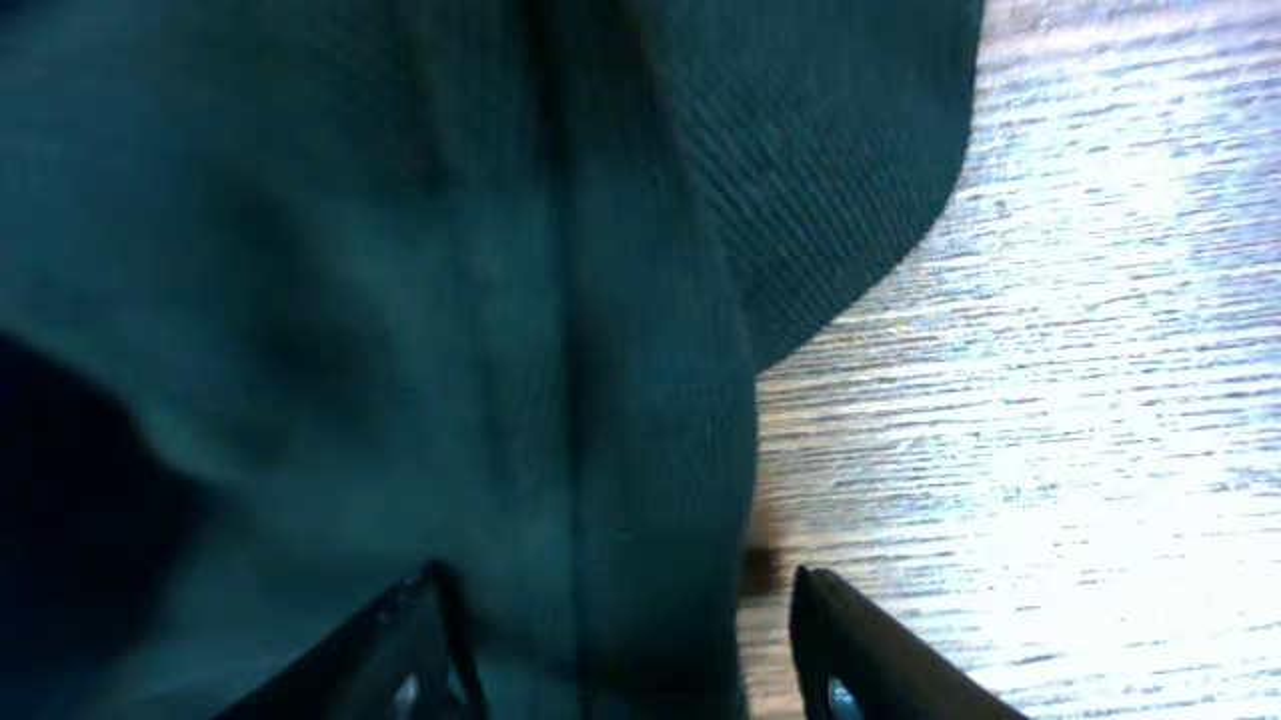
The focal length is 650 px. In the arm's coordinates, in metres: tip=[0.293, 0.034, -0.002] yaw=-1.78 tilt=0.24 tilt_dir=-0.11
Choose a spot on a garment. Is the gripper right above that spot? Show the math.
Garment: pixel (429, 241)
Where the gripper would land: (633, 577)
Offset right in the picture ≈ -0.029 m
Offset up in the picture ≈ 0.051 m
Picture right, in the arm's axes = (cos(yaw), sin(yaw)) = (cos(-1.78), sin(-1.78)) = (-0.208, -0.978)
Picture up, in the arm's axes = (-sin(yaw), cos(yaw)) = (0.978, -0.208)
Move = offset right · picture right + offset up · picture up = -0.029 · (-0.208, -0.978) + 0.051 · (0.978, -0.208) = (0.056, 0.018) m
New position = tip + move = (0.293, 0.034) + (0.056, 0.018) = (0.349, 0.052) m
Length of the move = √(0.056² + 0.018²) = 0.059 m
Lined up (within 0.02 m)? 0.059 ≥ 0.02, so no
